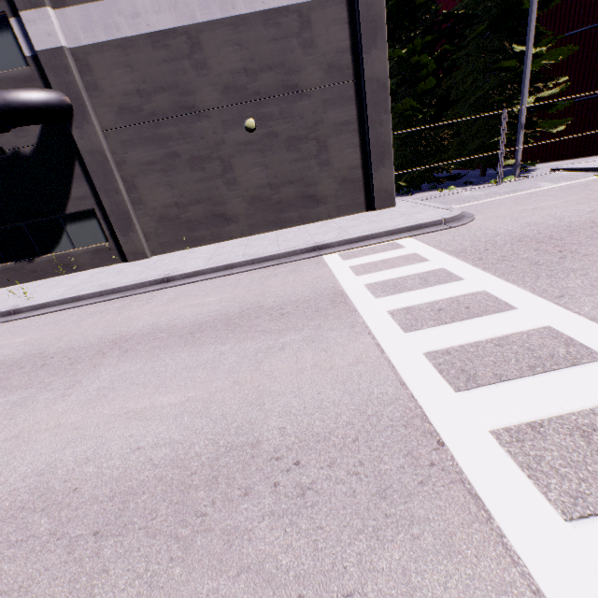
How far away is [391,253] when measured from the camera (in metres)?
8.41

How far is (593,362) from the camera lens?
352 centimetres

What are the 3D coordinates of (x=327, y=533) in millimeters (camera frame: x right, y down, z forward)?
(232, 1902, 2430)

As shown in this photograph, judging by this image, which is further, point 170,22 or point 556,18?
point 556,18

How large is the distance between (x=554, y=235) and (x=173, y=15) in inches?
535

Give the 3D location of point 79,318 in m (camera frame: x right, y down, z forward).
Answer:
(-6.14, 0.54, 8.38)

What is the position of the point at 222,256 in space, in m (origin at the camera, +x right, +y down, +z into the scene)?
(-2.74, -1.53, 10.77)

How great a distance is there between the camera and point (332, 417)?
138 inches

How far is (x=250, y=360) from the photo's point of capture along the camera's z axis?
4.90 meters

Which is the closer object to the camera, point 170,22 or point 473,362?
point 473,362

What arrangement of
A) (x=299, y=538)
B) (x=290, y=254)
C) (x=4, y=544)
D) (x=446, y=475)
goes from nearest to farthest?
(x=299, y=538), (x=446, y=475), (x=4, y=544), (x=290, y=254)

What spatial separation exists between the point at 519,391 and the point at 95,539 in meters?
4.53

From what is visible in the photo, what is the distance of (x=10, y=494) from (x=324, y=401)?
3.70 m

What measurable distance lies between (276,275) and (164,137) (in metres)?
7.72

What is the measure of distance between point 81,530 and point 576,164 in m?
21.0

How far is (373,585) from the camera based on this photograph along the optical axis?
2.09 meters

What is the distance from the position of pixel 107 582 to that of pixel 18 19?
15.7m

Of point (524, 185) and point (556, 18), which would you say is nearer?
point (524, 185)

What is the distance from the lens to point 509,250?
7016 millimetres

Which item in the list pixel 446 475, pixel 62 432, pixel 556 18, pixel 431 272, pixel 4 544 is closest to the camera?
pixel 446 475

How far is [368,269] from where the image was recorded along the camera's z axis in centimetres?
762

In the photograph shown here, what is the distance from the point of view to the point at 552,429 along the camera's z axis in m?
2.87

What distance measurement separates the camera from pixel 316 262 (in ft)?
29.5
